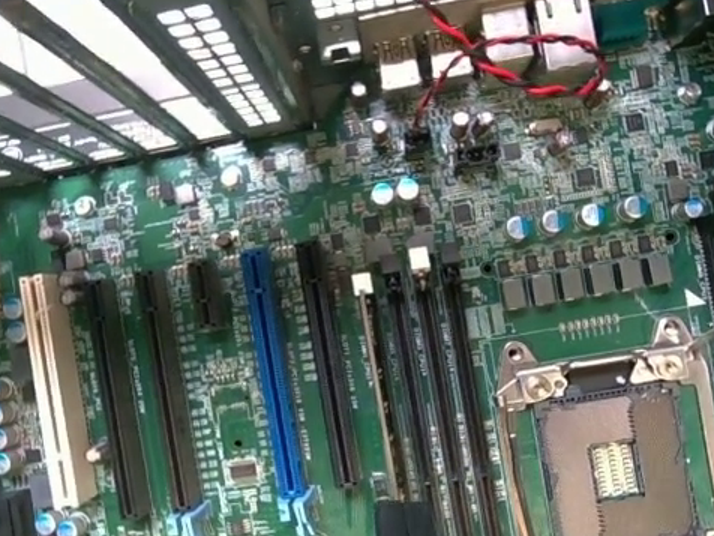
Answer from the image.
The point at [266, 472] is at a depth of 21.8 centimetres.
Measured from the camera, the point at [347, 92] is 22.5 centimetres away.
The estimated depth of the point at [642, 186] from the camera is 21.5 centimetres.
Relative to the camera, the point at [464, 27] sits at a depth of 20.3 centimetres.
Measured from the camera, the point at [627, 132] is 21.7 centimetres away.
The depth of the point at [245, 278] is 21.4 centimetres.
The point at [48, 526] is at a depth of 21.4 centimetres.
